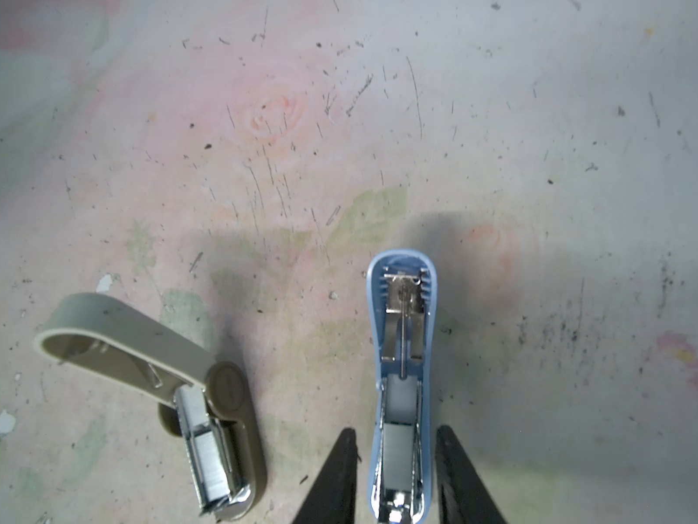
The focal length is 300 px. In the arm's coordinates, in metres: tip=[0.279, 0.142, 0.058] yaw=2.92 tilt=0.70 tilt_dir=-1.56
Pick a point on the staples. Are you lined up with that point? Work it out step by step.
Staples: pixel (398, 454)
Going straight down, the gripper lands at: (402, 419)
Error right in the picture ≈ -0.002 m
Error up in the picture ≈ -0.013 m
Picture right, in the arm's axes = (cos(yaw), sin(yaw)) = (cos(2.92), sin(2.92)) = (-0.976, 0.220)
Picture up, in the arm's axes = (-sin(yaw), cos(yaw)) = (-0.220, -0.976)
Move = error right × picture right + error up × picture up = -0.002 × (-0.976, 0.220) + (-0.013) × (-0.220, -0.976) = (0.005, 0.012) m
Goal = tip + move = (0.279, 0.142) + (0.005, 0.012) = (0.284, 0.154) m
Distance to move = √(0.005² + 0.012²) = 0.013 m
Lined up (within 0.02 m)? 0.013 < 0.02, so yes
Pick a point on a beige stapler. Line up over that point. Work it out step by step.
Beige stapler: pixel (230, 386)
Going straight down, the gripper lands at: (402, 419)
Error right in the picture ≈ -0.084 m
Error up in the picture ≈ 0.010 m
Picture right, in the arm's axes = (cos(yaw), sin(yaw)) = (cos(2.92), sin(2.92)) = (-0.976, 0.220)
Picture up, in the arm's axes = (-sin(yaw), cos(yaw)) = (-0.220, -0.976)
Move = error right × picture right + error up × picture up = -0.084 × (-0.976, 0.220) + 0.010 × (-0.220, -0.976) = (0.080, -0.028) m
Goal = tip + move = (0.279, 0.142) + (0.080, -0.028) = (0.359, 0.114) m
Distance to move = √(0.080² + (-0.028)²) = 0.085 m
Lined up to begin with (within 0.02 m)? 0.085 ≥ 0.02, so no
